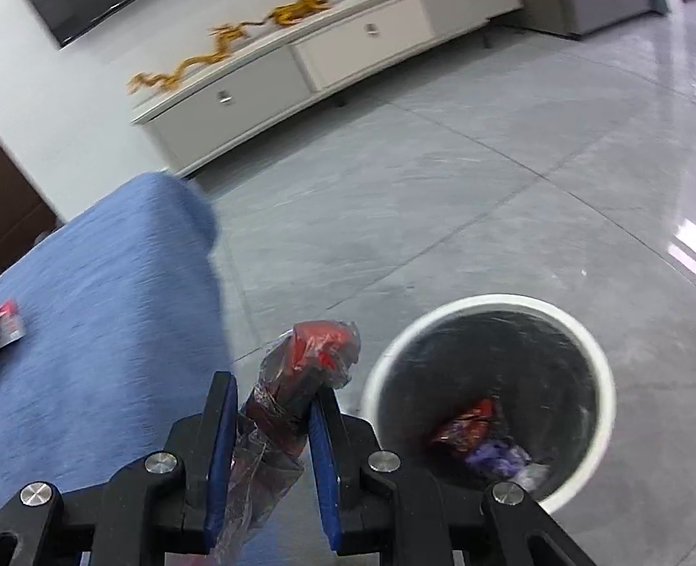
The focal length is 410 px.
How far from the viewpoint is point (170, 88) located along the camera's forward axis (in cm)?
134.3

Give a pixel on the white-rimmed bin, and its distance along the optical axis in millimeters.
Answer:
[590, 350], 353 millimeters

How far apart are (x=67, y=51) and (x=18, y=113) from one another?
0.352 metres

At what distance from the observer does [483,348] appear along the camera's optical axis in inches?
18.69

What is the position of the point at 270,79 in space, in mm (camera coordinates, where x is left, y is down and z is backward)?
(260, -755, -1373)

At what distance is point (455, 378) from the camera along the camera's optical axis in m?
0.502

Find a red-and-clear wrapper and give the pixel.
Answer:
[310,357]

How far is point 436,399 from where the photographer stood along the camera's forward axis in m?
0.505

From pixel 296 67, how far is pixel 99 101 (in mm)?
844

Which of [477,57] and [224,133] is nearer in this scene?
[224,133]

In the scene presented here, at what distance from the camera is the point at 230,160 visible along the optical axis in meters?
1.678

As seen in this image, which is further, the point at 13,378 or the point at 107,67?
the point at 107,67

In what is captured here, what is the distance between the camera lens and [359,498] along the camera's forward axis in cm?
7.4

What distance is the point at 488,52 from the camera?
161.6cm

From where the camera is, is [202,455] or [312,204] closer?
[202,455]

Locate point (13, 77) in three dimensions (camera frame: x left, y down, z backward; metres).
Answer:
(1.332, -0.876, -1.114)

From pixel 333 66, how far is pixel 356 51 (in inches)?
4.55

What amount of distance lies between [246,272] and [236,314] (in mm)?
148

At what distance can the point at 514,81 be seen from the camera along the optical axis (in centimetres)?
135.0
